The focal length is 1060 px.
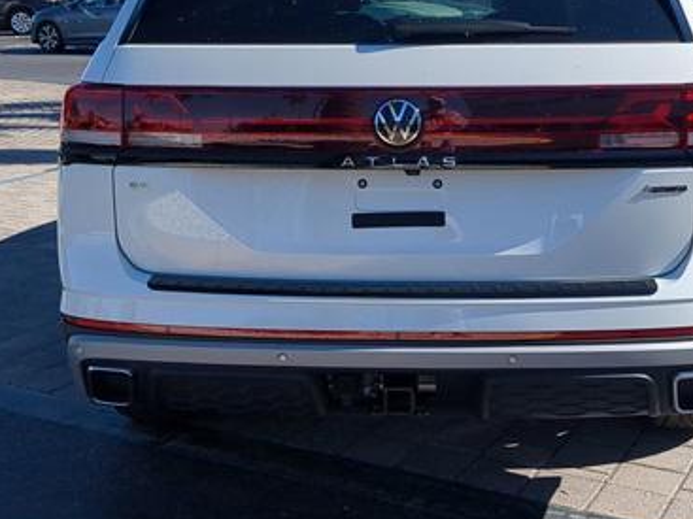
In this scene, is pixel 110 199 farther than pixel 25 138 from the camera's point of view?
No

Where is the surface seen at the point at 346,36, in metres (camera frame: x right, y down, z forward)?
(0.00, -0.64, 3.02)

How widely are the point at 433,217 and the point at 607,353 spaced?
59 centimetres

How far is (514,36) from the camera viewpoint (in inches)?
116

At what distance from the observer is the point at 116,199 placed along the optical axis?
9.86 feet

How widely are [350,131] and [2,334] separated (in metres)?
3.19

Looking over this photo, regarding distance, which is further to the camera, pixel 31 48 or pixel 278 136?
pixel 31 48

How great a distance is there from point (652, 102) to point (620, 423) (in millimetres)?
1754

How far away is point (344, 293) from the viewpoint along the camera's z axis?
2881 millimetres

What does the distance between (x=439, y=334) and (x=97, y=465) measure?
1731mm

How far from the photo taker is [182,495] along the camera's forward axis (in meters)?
3.75

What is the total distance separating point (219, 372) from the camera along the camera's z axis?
2948 mm

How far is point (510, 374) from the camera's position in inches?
112

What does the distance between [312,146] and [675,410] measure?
1.24m

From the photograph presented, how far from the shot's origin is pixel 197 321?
2.94 meters

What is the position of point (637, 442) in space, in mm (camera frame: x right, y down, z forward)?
(1100, 692, 3997)

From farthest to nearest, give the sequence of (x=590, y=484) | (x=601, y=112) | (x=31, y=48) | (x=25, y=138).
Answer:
(x=31, y=48)
(x=25, y=138)
(x=590, y=484)
(x=601, y=112)

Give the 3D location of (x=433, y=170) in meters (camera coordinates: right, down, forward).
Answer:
(0.23, -0.24, 2.82)

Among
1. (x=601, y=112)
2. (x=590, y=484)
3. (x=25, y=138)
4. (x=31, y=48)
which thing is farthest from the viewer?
(x=31, y=48)

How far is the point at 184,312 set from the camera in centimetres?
295

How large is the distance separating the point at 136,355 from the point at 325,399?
54cm

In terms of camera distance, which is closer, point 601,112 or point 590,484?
point 601,112

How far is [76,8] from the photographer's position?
83.6 ft
